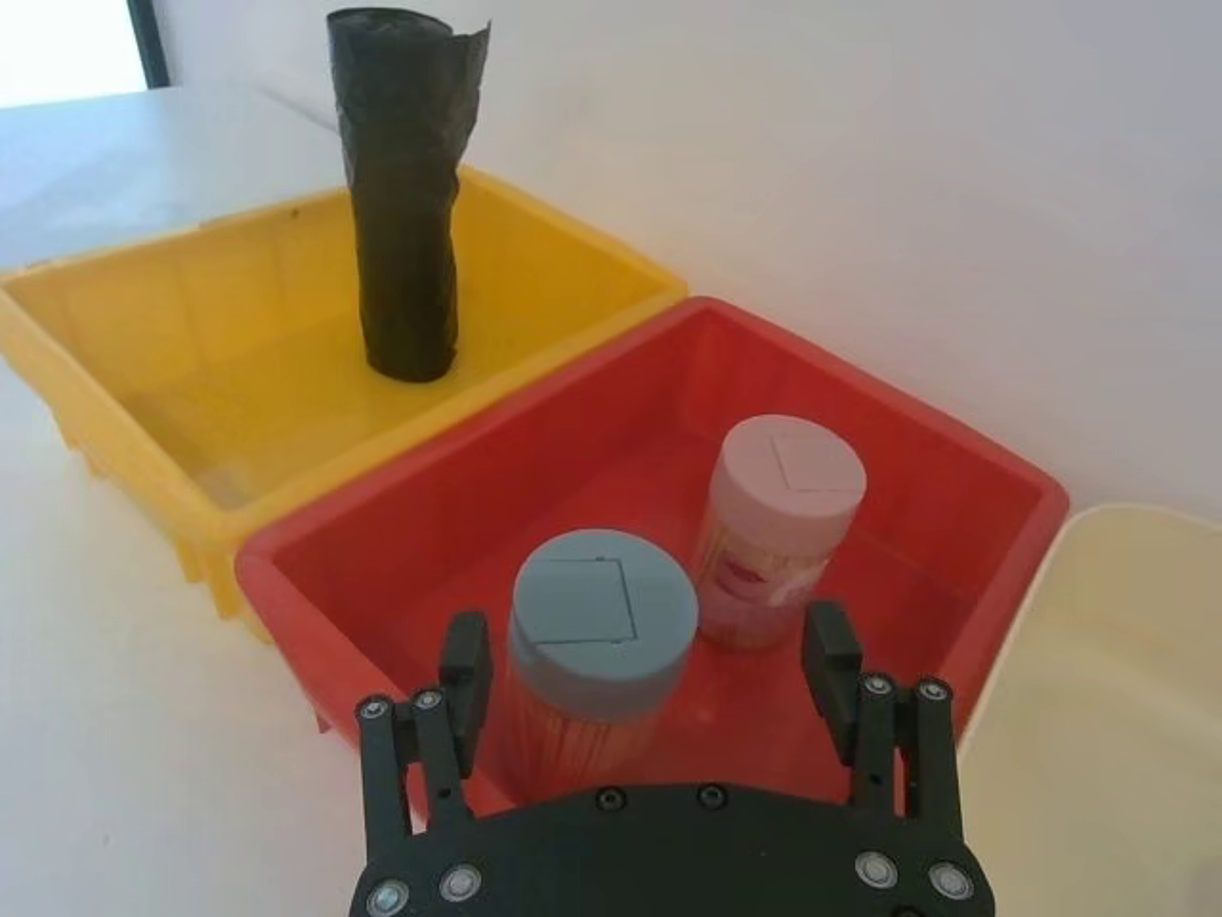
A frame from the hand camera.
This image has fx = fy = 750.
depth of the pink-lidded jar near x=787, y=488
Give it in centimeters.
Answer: 25.8cm
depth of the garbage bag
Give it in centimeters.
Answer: 28.6cm
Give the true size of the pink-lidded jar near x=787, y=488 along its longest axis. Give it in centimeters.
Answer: 9.5cm
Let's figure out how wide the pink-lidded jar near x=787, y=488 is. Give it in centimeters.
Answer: 4.6cm
